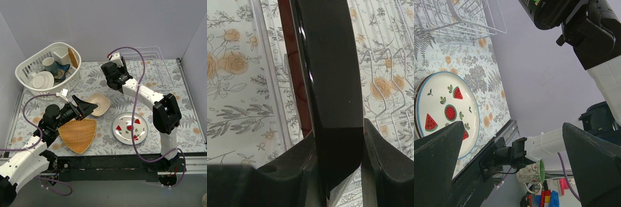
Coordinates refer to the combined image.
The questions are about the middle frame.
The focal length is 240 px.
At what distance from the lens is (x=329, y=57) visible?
103 mm

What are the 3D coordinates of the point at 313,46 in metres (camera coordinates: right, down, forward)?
(0.002, -0.024, 0.102)

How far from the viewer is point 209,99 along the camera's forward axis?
301 mm

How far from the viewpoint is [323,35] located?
103 millimetres

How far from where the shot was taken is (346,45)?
0.346ft

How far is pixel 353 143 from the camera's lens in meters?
0.108

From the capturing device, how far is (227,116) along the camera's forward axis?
11.95 inches

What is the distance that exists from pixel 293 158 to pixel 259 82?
0.248 meters

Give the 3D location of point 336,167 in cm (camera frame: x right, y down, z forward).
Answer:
(1.2, 2.8, 10.8)

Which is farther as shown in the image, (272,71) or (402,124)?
(402,124)

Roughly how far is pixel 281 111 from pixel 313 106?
227 millimetres

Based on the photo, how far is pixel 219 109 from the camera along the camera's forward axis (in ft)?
0.993

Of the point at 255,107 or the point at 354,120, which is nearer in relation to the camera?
the point at 354,120

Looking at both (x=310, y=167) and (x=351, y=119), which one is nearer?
(x=310, y=167)

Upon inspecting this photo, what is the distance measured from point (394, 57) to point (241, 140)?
28.5 centimetres

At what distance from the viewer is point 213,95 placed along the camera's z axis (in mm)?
304
